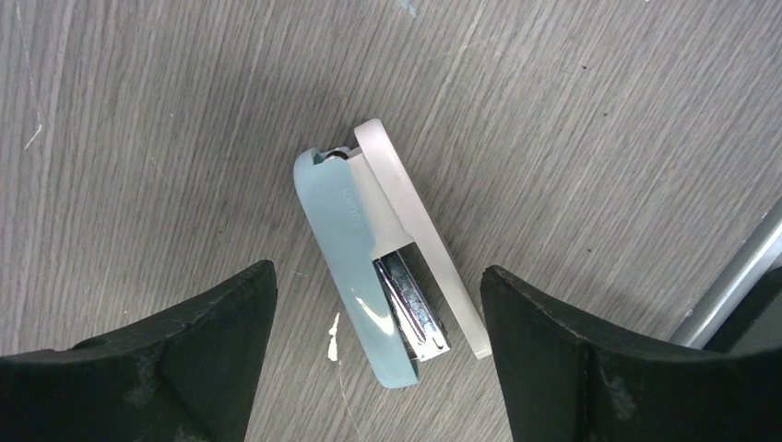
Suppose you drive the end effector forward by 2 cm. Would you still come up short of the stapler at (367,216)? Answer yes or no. no
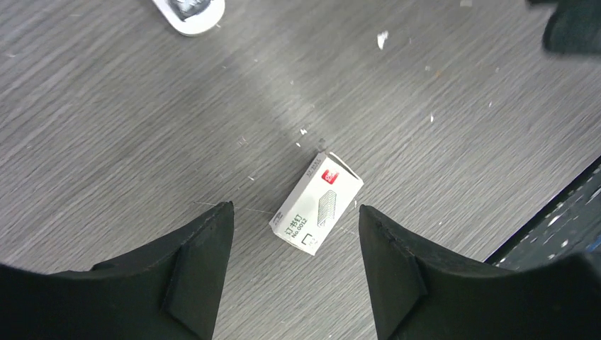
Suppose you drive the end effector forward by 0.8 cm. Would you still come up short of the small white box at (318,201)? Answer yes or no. yes
